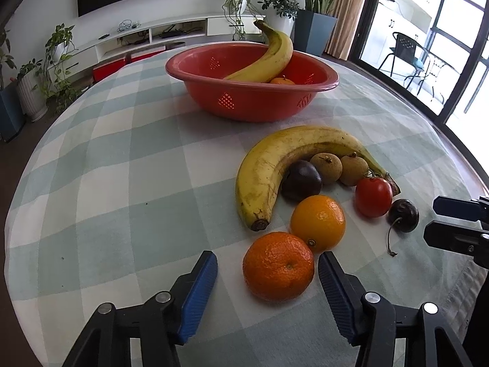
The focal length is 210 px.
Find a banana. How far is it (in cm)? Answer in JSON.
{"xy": [270, 163], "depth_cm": 14.4}
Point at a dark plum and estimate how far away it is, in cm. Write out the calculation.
Position in the image: (301, 185)
Edge pixels: (292, 202), (313, 165)
Apparent size = √((313 - 292)² + (202 - 165)²) = 43 px
Real size ≈ 3.1 cm
Distance = focal length × real size / apparent size = 210 × 3.1 / 43 = 15.1 cm
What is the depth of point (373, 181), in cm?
14.8
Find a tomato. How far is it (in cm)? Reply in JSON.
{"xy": [373, 196], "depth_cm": 14.5}
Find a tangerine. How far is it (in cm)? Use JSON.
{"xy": [278, 266], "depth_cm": 9.8}
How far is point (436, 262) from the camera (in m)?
0.138
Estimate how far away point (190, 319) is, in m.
0.069
